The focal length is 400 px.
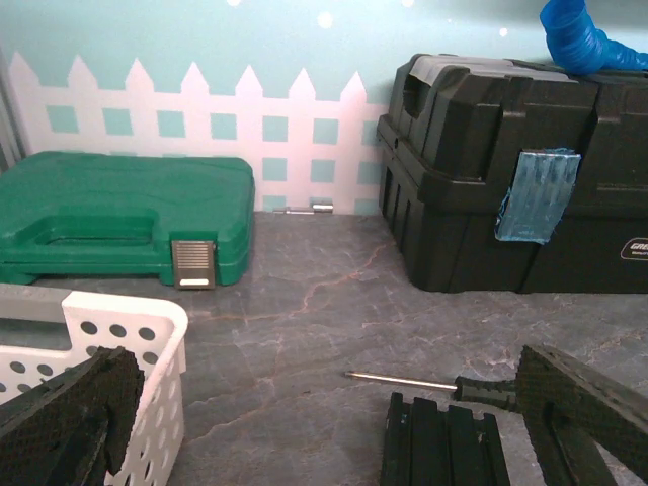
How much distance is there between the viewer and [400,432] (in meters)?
0.211

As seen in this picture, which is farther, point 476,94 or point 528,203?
point 528,203

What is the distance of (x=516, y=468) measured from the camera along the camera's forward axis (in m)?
0.222

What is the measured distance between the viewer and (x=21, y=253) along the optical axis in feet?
1.020

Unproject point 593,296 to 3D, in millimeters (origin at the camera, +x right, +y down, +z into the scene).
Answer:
(255, 47, 378)

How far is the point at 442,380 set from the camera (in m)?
0.276

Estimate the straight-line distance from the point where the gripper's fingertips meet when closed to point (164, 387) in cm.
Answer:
11.0

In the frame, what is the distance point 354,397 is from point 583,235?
0.250m

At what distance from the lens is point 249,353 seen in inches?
11.30

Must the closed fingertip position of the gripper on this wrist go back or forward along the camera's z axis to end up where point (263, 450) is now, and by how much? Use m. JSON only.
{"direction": "forward", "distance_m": 0.128}

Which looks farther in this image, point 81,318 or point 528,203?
point 528,203

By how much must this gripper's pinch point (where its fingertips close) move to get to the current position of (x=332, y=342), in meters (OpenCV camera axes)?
(0.001, 0.040, 0.208)

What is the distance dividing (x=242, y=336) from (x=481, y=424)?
176 millimetres

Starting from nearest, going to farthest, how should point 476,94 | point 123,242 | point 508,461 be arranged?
point 508,461
point 476,94
point 123,242

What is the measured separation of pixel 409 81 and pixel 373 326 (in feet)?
0.777

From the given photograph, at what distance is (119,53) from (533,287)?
19.03 inches

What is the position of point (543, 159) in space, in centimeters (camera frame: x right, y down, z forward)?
(16.1, -6.6, 29.5)

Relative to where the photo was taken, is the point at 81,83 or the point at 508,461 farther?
the point at 81,83

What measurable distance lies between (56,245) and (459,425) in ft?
1.095

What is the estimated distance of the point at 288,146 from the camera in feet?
1.563

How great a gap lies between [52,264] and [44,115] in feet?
0.722

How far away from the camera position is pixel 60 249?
32.0 centimetres

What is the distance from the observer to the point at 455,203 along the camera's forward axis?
30.8 centimetres

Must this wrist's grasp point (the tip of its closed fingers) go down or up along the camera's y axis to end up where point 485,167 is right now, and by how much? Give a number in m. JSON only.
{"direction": "up", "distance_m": 0.094}

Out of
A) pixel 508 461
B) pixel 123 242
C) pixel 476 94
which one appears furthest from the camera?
pixel 123 242

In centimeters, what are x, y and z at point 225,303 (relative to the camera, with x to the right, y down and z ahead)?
(-8.9, 4.8, 33.6)

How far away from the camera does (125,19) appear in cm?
39.9
